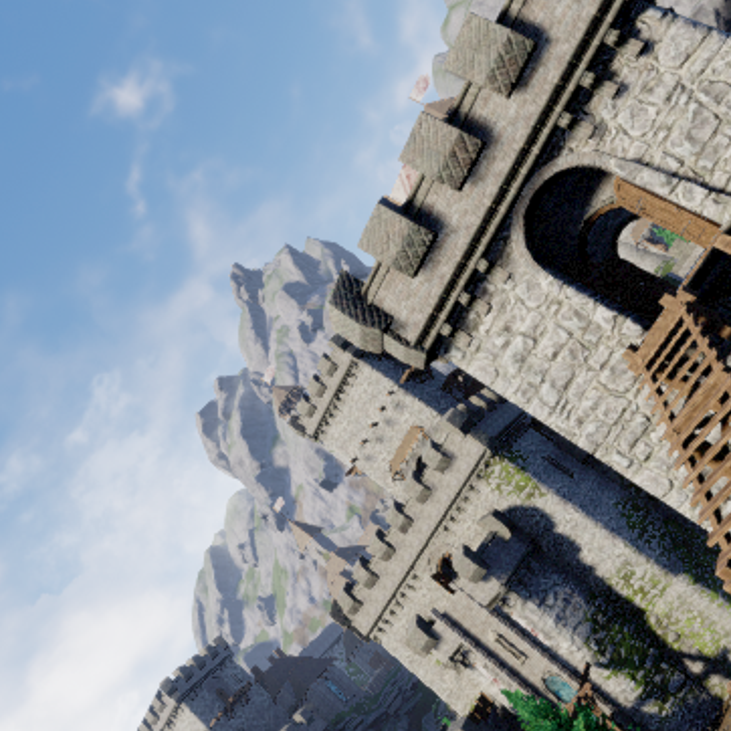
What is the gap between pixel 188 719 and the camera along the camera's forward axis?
81.2 m

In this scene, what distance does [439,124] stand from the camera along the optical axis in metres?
16.2

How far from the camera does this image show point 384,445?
62513 millimetres

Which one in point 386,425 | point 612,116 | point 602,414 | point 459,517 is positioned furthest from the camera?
point 386,425

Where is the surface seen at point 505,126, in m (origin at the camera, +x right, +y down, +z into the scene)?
(3.52, -6.00, 15.97)

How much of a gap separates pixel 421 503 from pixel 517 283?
34.1 meters

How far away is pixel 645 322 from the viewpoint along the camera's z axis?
640 inches

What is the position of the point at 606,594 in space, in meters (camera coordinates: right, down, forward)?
(16.12, 15.12, 44.32)

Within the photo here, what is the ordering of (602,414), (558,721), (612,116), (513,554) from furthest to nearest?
(513,554)
(558,721)
(602,414)
(612,116)

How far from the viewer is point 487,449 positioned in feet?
151

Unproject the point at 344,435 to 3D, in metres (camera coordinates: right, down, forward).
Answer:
(-2.01, 6.71, 64.38)

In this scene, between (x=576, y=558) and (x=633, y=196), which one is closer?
(x=633, y=196)

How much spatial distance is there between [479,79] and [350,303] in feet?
22.1

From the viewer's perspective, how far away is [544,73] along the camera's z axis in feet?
50.5

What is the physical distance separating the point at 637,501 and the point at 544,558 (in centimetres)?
1030

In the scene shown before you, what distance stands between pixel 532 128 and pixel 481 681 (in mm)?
41443

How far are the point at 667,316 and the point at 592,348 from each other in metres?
3.48

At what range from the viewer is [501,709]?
48869mm

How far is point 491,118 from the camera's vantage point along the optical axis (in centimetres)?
1609

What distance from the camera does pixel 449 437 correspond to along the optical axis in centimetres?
4724

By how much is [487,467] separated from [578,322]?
103 ft

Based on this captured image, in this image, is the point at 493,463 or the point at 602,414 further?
the point at 493,463
